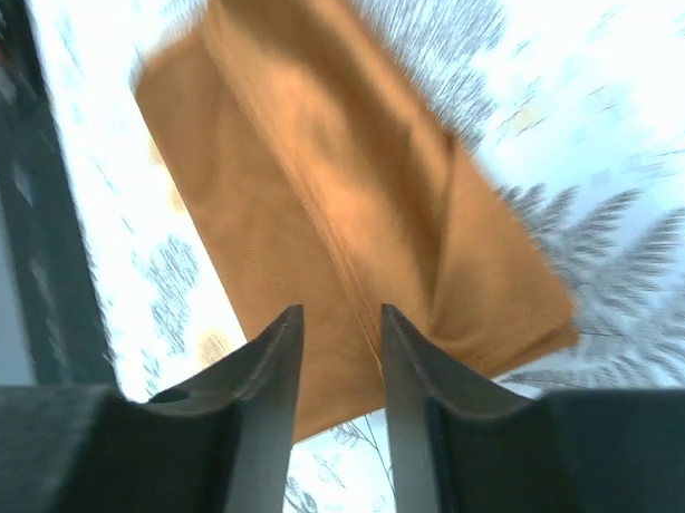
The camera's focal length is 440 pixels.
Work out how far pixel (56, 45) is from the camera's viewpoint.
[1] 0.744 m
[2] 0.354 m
[2] 0.354 m
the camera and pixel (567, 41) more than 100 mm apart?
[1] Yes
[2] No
[1] Yes
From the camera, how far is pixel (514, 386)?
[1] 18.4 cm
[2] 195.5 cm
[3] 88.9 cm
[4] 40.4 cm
[1] 18.4 cm
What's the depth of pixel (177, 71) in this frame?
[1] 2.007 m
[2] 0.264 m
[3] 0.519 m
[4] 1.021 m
[2] 0.264 m
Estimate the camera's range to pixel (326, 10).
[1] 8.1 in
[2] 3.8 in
[1] 8.1 in
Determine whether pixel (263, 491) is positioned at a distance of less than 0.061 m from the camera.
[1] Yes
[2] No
[2] No
